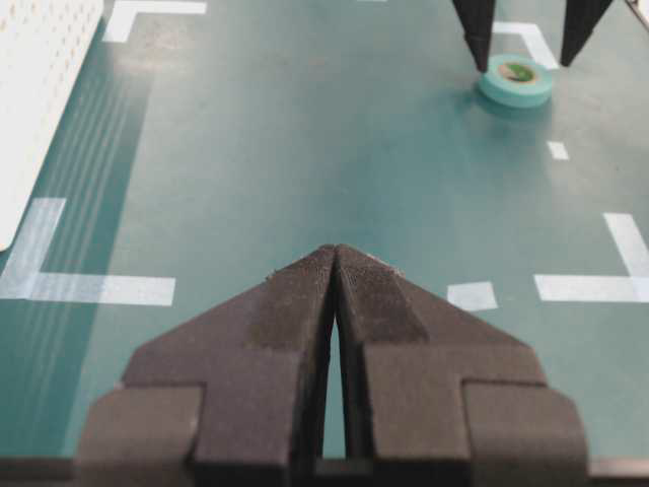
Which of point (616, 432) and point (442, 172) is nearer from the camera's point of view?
point (616, 432)

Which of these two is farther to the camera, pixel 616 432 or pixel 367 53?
pixel 367 53

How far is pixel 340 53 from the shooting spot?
0.484m

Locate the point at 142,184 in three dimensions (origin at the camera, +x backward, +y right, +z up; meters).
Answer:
(-0.372, -0.098, 0.032)

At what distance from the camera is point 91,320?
1.004 ft

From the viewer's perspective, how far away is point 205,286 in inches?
12.78

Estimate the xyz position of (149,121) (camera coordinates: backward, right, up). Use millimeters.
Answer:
(-412, -104, 75)

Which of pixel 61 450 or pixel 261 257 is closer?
pixel 61 450

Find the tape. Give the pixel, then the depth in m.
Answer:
[501, 90], 0.451 m

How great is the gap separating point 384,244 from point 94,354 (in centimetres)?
16.0

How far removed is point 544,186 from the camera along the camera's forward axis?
39.7cm

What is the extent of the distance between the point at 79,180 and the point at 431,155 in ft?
0.701

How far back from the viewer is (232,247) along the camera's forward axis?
34.4 cm

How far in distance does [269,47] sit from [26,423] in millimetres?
319

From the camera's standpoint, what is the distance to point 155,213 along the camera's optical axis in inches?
14.05

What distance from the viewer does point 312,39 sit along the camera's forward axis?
49.5 centimetres

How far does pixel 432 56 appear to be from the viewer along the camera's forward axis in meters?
0.491

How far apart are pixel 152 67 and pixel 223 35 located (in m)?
0.067
